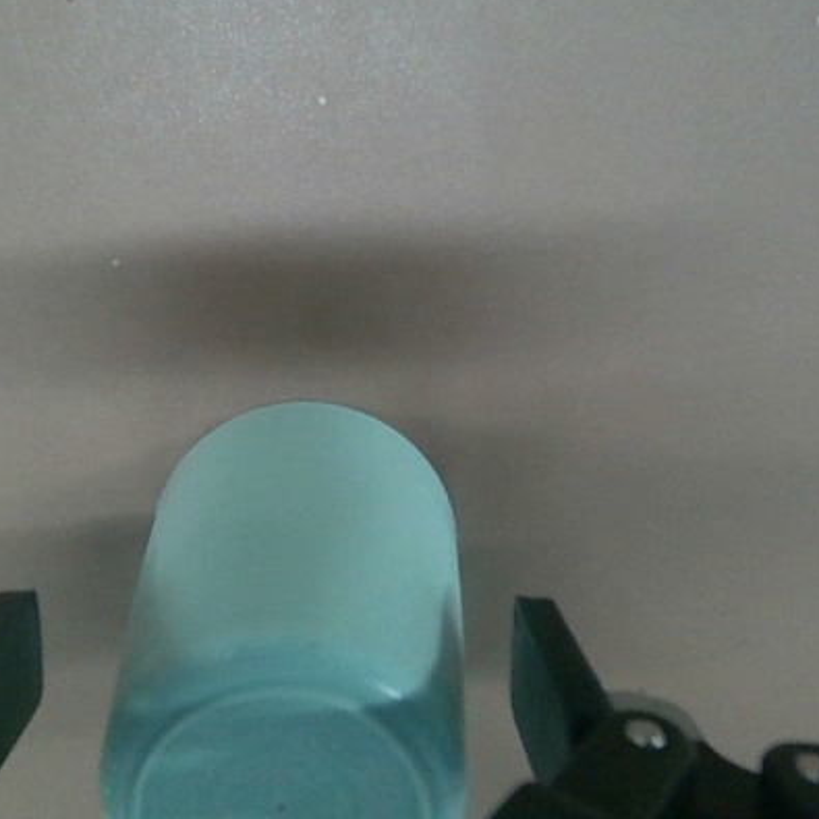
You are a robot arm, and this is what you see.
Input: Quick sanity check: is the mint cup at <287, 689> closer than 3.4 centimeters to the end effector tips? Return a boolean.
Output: False
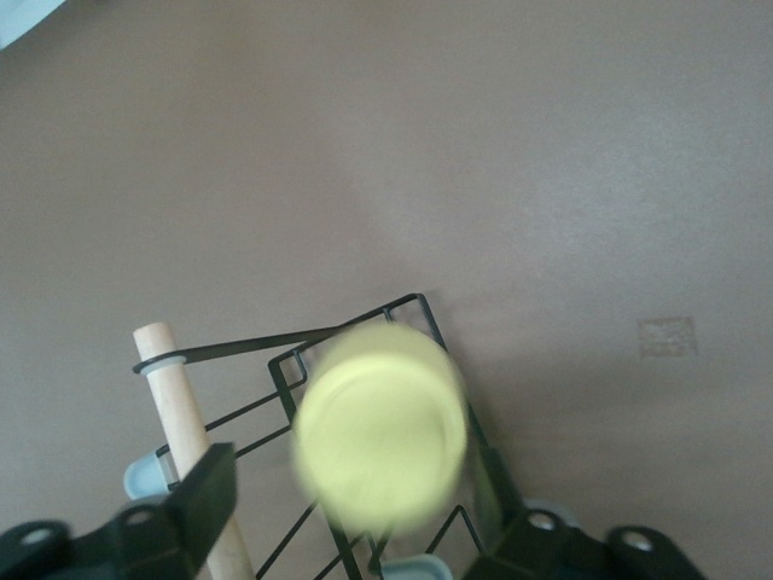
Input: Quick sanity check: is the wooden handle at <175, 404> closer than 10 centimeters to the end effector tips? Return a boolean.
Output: True
